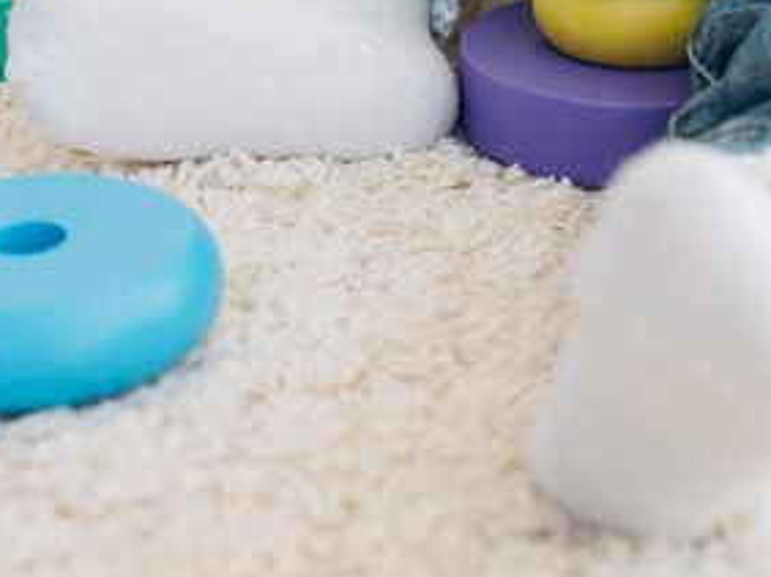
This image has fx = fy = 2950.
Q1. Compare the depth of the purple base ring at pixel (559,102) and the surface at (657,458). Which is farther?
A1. the purple base ring at pixel (559,102)

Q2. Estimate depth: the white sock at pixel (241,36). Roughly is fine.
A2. about 78 cm

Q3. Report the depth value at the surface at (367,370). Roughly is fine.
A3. about 68 cm

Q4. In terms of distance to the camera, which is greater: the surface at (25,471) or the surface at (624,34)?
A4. the surface at (624,34)

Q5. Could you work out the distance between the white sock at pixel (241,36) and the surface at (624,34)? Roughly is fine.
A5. about 11 cm

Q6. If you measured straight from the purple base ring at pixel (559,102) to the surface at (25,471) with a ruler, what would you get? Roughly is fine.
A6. about 20 cm

